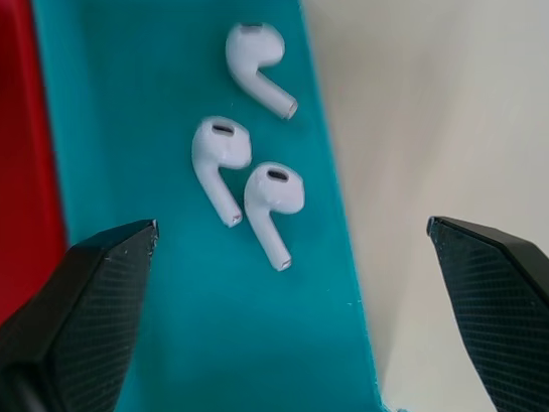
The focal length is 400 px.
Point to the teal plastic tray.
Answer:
[161, 291]

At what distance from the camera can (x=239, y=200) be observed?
14.4 cm

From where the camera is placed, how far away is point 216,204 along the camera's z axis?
133 millimetres

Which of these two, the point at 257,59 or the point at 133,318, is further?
the point at 257,59

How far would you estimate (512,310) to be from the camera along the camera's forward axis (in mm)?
69

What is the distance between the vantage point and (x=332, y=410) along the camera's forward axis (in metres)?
0.14

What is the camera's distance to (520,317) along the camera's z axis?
67 mm

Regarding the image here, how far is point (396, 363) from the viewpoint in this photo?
0.495 feet

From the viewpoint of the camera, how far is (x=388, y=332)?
152 mm

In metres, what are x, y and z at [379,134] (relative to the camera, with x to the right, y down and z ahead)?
(0.043, -0.030, 0.163)

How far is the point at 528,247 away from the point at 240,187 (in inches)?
3.71

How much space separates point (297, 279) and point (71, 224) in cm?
8.0

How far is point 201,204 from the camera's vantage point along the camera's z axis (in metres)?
0.14

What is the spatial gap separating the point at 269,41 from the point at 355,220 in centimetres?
7.5

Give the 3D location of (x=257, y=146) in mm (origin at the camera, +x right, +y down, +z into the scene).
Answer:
(-6, -22, 148)

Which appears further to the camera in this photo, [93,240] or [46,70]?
[46,70]

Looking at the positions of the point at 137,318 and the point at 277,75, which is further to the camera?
the point at 277,75

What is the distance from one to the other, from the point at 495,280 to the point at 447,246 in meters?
0.02
